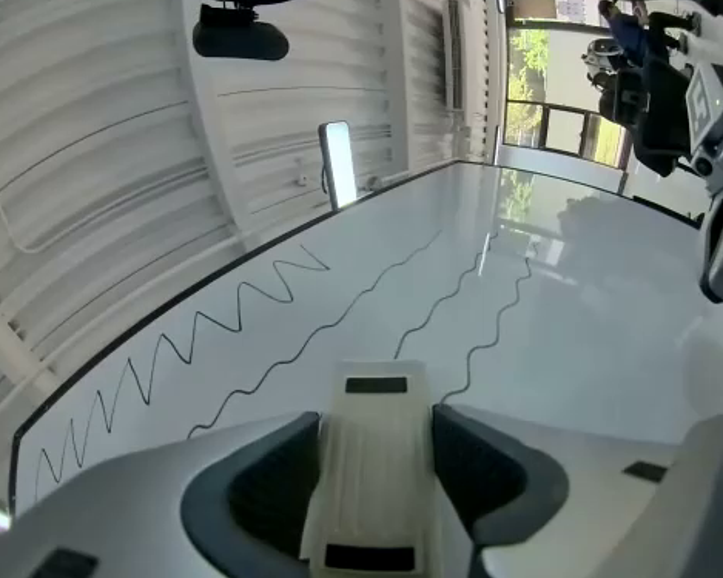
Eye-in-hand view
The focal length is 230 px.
The nearer to the camera, of the spot at (449, 124) and the spot at (489, 452), is the spot at (489, 452).
The distance from the camera to the spot at (322, 134) is 1054 mm.
From the look of it, the spot at (347, 480) is 93 mm from the camera.
With the spot at (269, 127) set to zero depth, the spot at (460, 104) sits at 940 mm.
